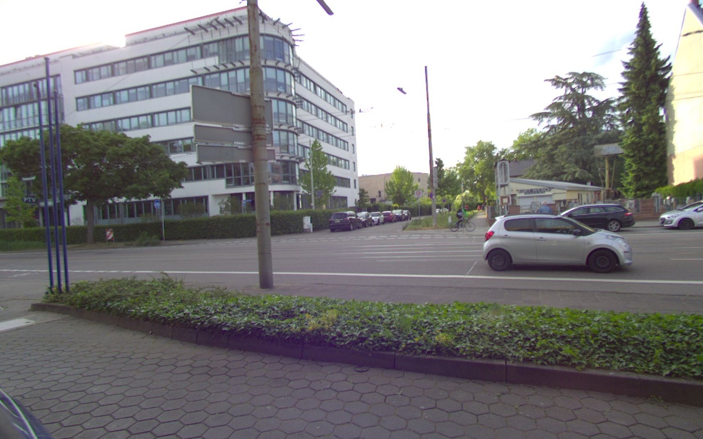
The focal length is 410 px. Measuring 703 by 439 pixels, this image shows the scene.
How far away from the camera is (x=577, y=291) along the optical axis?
25.0ft

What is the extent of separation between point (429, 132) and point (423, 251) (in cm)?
1645

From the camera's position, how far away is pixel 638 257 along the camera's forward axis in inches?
454

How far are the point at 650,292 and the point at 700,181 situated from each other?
93.8 ft

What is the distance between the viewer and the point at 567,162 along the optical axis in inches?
2701

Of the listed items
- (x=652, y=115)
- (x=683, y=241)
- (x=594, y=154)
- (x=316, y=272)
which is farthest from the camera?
(x=594, y=154)

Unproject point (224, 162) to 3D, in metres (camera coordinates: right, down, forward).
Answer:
(-2.78, -1.22, 8.86)

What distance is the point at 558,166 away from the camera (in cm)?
6999

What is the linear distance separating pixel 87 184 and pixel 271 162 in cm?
2691

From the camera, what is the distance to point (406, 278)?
10.5m

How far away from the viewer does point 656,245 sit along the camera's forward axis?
45.3 ft

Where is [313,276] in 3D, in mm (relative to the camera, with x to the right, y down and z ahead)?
(-1098, 1573, 11635)

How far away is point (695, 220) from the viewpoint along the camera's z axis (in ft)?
69.6

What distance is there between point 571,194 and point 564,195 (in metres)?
2.03

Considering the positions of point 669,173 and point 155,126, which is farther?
point 155,126

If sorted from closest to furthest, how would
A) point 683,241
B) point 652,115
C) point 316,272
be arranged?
1. point 316,272
2. point 683,241
3. point 652,115

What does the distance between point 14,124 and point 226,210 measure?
33914 millimetres

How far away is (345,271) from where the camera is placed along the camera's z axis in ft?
39.3

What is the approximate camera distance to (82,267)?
17.9 m

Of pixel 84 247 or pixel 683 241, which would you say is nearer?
pixel 683 241

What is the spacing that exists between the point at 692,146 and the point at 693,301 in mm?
34667

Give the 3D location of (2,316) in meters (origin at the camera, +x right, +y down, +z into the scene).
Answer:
(-6.58, 1.77, 7.65)

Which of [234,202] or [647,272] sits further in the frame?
[234,202]
